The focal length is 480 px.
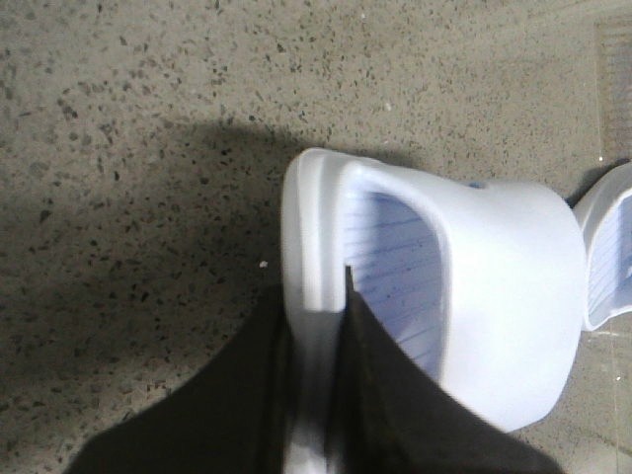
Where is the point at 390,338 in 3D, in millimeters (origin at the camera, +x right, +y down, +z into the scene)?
(14, 23, 92)

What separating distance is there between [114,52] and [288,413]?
11.0 cm

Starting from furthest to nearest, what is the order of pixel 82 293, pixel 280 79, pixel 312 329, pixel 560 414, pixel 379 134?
1. pixel 560 414
2. pixel 379 134
3. pixel 280 79
4. pixel 82 293
5. pixel 312 329

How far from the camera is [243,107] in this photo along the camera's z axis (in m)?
0.17

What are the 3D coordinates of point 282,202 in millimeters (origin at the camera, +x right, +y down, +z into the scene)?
(-9, -3, 124)

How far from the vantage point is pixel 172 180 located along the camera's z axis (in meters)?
0.15

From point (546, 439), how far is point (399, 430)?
12.66 inches

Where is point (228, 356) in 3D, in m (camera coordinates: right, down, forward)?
(-0.015, 0.024, 0.083)

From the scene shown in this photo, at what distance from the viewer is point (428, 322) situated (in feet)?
0.53

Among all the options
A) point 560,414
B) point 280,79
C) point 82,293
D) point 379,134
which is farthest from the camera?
point 560,414

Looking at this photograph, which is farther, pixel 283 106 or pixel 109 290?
pixel 283 106

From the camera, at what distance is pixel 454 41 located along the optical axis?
0.861 ft

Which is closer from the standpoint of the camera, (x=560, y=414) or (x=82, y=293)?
(x=82, y=293)

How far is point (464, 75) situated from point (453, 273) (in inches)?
6.12

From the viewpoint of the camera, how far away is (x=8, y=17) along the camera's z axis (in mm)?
123

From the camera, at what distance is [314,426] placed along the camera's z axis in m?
0.11

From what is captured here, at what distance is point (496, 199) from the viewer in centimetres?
18.2

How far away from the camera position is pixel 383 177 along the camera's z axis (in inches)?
5.82

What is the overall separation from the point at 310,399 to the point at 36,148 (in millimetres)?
94

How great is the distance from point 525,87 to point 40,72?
28.6 centimetres

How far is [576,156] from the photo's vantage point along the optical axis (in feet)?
1.22

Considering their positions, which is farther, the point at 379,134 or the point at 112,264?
the point at 379,134

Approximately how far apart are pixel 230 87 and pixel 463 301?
105 mm
